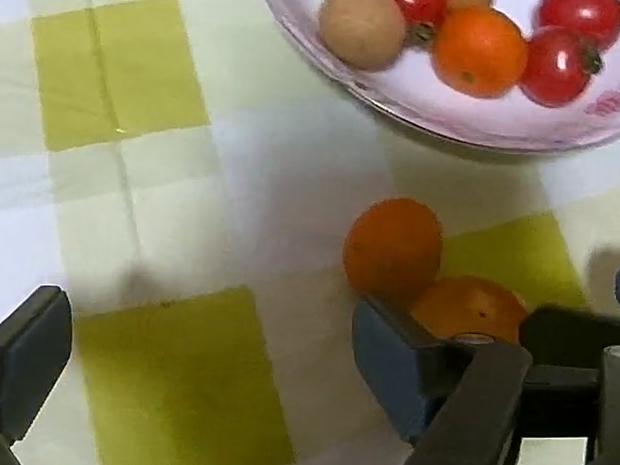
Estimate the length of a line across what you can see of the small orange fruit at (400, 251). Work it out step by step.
True span ≈ 2.9 cm
Edges: (347, 233), (439, 264)
Apparent span = √((439 − 347)² + (264 − 233)²) = 97 px
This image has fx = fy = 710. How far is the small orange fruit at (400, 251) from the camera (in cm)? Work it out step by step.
Distance from the camera = focal length × true span / apparent span = 710 × 2.9 / 97 = 21.2 cm
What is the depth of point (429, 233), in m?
0.198
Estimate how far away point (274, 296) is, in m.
0.214
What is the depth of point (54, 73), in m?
0.244
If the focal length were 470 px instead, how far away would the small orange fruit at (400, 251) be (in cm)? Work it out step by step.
Distance from the camera = focal length × true span / apparent span = 470 × 2.9 / 97 = 14.1 cm
